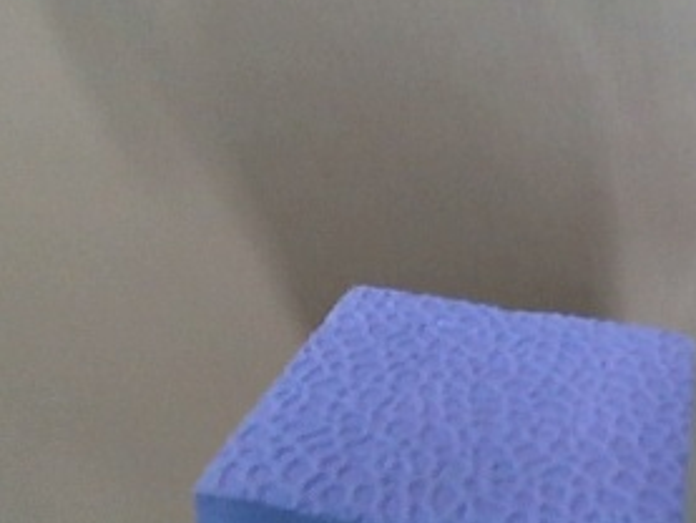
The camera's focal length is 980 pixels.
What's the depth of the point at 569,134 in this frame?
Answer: 7.7 in.
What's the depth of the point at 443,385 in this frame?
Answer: 5.6 in.
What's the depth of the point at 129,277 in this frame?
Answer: 9.7 in.
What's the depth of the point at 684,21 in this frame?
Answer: 7.1 in.
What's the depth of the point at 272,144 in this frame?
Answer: 8.7 in.
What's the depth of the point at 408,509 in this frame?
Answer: 4.6 in.
